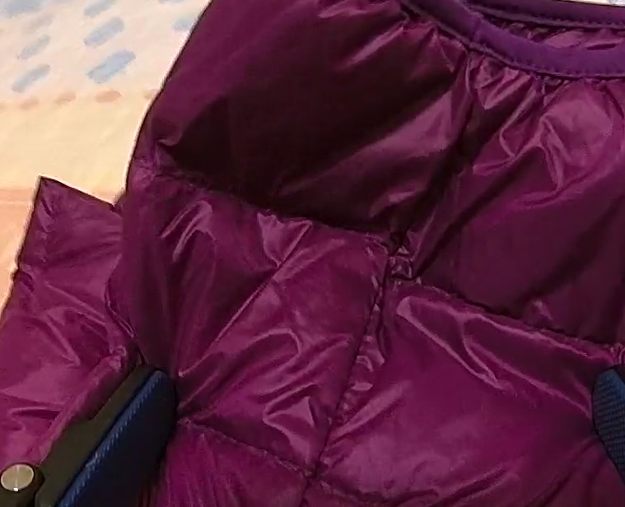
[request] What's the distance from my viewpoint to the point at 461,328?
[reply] About 100 mm
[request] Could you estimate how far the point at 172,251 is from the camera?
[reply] About 106 mm
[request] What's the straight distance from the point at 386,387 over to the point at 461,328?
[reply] About 20 mm
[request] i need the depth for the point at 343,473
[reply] About 87 mm
